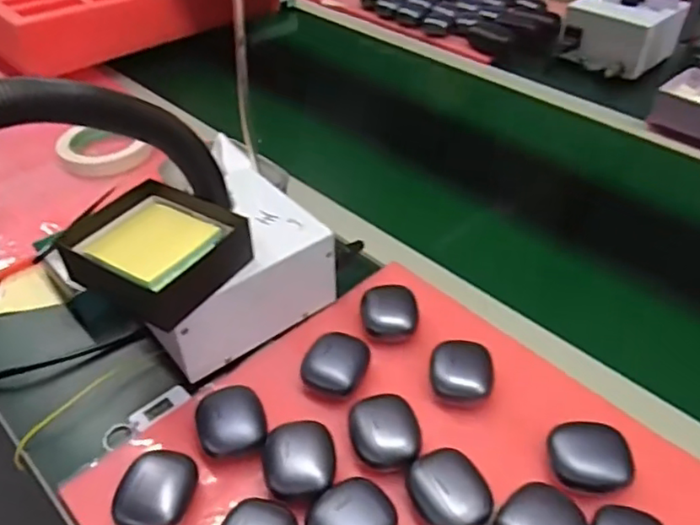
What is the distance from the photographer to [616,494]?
41.4 centimetres

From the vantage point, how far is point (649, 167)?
854mm

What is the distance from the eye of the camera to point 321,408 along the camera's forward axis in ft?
1.562

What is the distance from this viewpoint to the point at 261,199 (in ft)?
1.788

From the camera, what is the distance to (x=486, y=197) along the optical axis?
1.075 metres

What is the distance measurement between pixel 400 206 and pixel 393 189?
35 millimetres

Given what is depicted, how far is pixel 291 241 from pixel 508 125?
2.057 ft

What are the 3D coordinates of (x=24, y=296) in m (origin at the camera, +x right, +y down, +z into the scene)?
(-0.316, 0.033, 0.591)

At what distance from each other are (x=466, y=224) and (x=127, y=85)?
625 mm

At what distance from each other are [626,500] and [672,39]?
83.2 cm

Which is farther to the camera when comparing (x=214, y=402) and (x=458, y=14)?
(x=458, y=14)

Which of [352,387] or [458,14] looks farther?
[458,14]

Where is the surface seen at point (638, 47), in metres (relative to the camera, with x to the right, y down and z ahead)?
(0.426, -0.317, 0.900)

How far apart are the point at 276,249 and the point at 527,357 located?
8.96 inches

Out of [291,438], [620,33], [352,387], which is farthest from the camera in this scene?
[620,33]

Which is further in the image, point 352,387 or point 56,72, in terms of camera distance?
point 56,72

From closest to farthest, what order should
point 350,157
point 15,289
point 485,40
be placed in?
point 15,289 → point 485,40 → point 350,157

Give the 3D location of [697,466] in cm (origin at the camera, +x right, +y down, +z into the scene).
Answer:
(24.3, 14.3, 42.7)

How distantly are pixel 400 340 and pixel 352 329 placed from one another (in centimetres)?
4.3

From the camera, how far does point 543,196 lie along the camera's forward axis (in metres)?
1.008

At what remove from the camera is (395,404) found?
45.7cm

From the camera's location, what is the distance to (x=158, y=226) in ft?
1.602

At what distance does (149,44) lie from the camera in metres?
0.953
